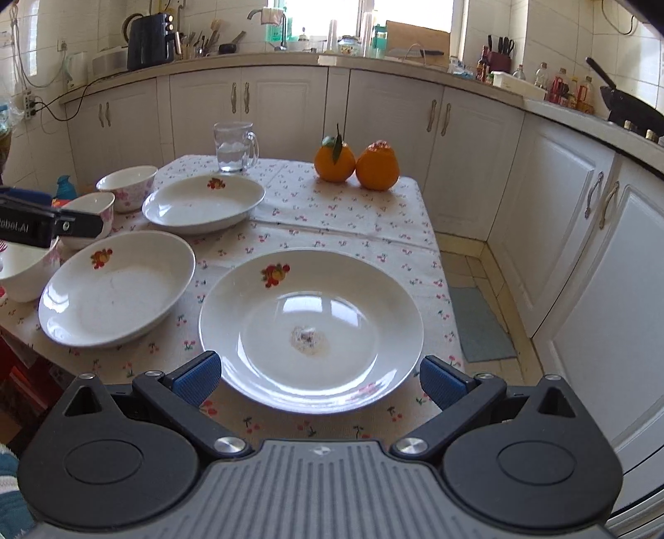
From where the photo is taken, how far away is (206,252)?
14.11 inches

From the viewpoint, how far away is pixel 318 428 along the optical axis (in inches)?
7.88

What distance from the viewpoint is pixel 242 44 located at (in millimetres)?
1338

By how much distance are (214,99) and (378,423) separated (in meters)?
1.427

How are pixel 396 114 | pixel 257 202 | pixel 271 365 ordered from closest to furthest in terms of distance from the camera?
pixel 271 365 < pixel 257 202 < pixel 396 114

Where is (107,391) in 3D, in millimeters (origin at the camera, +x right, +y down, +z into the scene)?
(-63, 31, 71)

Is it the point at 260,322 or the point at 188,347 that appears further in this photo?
the point at 260,322

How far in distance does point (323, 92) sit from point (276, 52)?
0.862ft

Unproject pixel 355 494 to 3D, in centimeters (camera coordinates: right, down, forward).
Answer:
(0.5, 3.4, 4.1)

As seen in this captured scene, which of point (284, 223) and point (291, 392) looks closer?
point (291, 392)

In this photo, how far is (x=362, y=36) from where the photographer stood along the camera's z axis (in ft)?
4.057

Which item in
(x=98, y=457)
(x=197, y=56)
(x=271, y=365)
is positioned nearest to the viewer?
(x=98, y=457)

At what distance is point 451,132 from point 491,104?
22.8 centimetres

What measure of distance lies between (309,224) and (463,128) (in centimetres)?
104.9

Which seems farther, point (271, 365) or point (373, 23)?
point (373, 23)

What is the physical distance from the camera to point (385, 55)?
111.5 cm

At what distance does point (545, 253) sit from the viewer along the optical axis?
83.9cm

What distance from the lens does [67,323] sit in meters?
0.230

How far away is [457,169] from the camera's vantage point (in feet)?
3.915

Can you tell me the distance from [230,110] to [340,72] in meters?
0.506

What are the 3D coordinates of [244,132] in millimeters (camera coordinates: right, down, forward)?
(-147, -290, 528)

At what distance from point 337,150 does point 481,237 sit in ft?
3.759

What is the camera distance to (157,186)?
0.518 m
